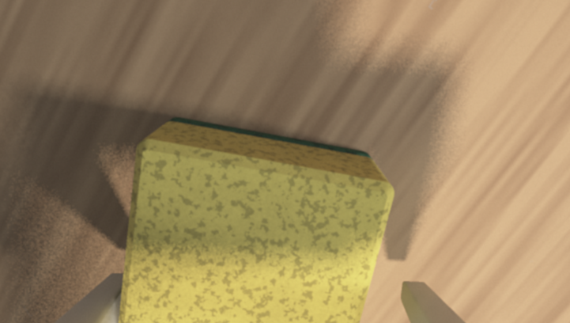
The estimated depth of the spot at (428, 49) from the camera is 12 centimeters.
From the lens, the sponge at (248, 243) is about 11 centimeters away.
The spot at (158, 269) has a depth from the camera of 11 centimeters.
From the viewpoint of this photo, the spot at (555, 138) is 13 centimeters away.
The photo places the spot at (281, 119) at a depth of 13 centimeters.
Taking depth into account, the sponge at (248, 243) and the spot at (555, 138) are 9 centimeters apart.
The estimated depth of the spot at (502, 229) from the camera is 14 centimeters.
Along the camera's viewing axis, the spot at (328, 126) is 13 centimeters out.
